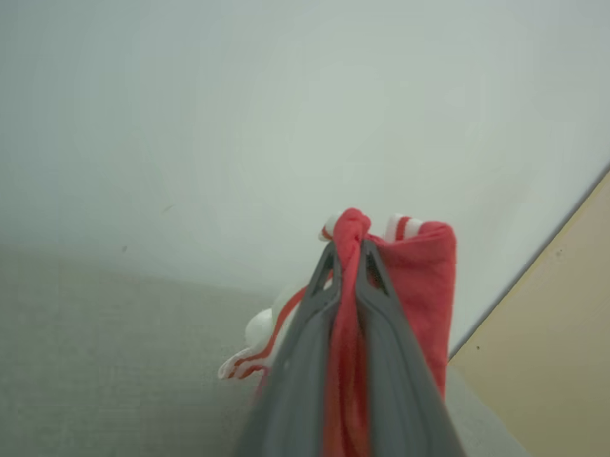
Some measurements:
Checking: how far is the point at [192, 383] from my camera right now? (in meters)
Looks like 0.244 meters.
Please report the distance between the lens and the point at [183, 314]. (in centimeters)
Estimated at 30.7 centimeters.
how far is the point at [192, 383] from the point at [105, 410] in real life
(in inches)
2.4 inches
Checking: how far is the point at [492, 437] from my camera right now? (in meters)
Around 0.445 meters.
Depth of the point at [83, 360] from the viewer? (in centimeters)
Around 21.6 centimeters.
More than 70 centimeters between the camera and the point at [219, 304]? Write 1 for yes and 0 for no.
0
